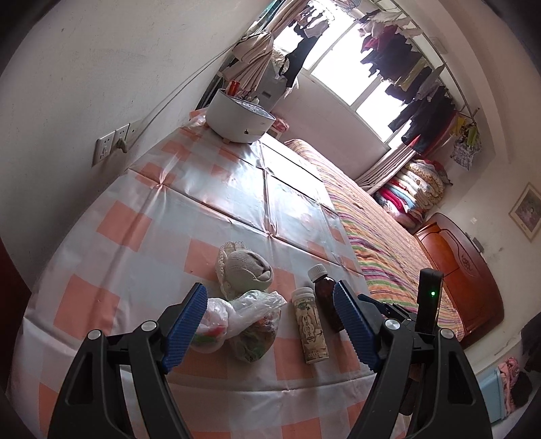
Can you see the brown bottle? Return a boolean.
true
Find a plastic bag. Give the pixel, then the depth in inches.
(243,320), 6 in
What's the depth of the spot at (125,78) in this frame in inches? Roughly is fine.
It's about 13 in away.
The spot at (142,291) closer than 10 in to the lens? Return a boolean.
true
